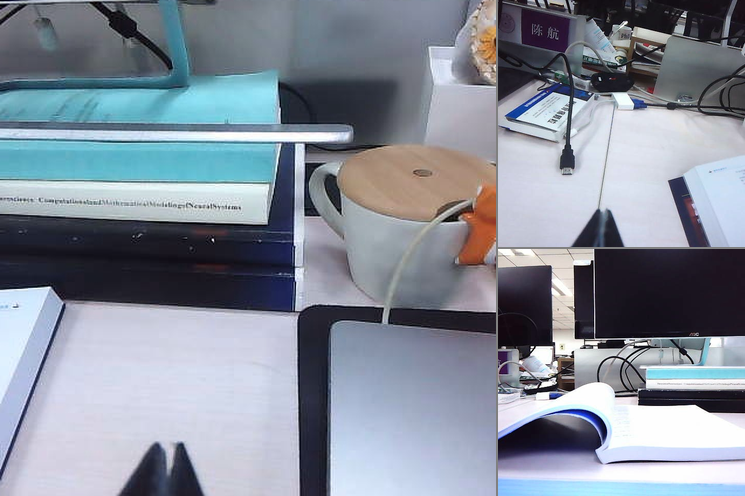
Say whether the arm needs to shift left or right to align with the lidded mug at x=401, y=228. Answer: right
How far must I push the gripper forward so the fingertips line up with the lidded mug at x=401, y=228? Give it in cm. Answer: around 21.0 cm
